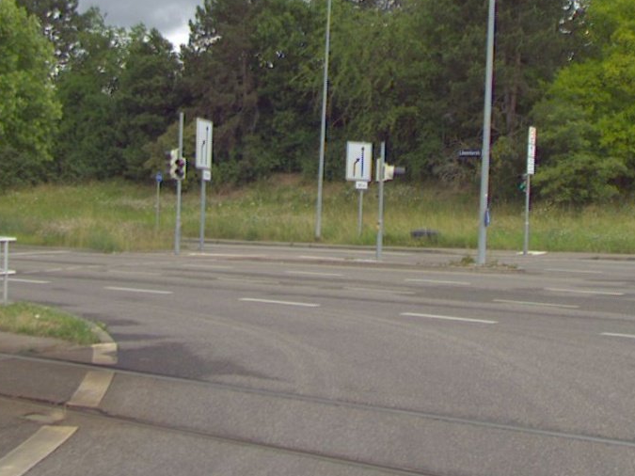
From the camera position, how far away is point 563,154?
4651cm

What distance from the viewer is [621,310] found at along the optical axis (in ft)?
50.3

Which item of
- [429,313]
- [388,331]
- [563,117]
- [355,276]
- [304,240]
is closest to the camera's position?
[388,331]

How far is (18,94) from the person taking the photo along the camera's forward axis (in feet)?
113

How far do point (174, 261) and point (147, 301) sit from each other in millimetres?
11196

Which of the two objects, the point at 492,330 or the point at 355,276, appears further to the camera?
the point at 355,276

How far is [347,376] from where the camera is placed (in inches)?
344

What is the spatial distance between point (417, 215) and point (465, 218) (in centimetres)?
271

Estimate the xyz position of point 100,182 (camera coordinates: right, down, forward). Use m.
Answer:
(-14.37, -3.48, 60.56)

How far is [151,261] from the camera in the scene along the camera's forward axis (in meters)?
26.6

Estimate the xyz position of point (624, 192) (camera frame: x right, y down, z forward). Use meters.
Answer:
(14.45, -2.08, 45.89)

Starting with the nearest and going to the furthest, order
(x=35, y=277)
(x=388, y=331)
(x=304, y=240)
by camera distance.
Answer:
(x=388, y=331), (x=35, y=277), (x=304, y=240)

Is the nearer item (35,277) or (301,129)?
(35,277)

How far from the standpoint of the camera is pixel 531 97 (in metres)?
49.7

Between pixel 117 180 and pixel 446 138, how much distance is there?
21404 millimetres

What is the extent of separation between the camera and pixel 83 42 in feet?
216

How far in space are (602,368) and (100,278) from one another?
1277 centimetres

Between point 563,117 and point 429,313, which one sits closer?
point 429,313

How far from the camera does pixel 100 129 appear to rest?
60688 millimetres

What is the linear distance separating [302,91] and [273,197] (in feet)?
19.7

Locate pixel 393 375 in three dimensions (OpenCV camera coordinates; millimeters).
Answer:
(701, 1250, 8918)

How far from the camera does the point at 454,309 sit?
1490 cm

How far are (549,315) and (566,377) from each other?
570cm
